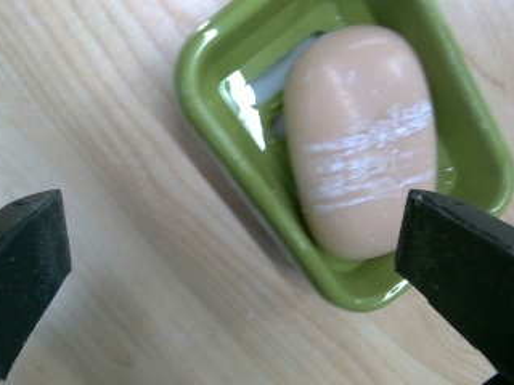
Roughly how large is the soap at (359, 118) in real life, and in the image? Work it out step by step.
Actual size ≈ 8.9 cm
Endpoints: (350, 26), (374, 256)
Size in the image = √((374 - 350)² + (256 - 26)²) = 231 px
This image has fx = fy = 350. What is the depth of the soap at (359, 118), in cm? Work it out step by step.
Depth = focal length · actual size / size in the image = 350 · 8.9 / 231 = 13.5 cm
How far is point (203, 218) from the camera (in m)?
0.162
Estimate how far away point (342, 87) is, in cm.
12.3
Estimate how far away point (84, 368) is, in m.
0.169
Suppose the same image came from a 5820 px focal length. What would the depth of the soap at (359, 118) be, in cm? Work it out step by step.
Depth = focal length · actual size / size in the image = 5820 · 8.9 / 231 = 224.2 cm
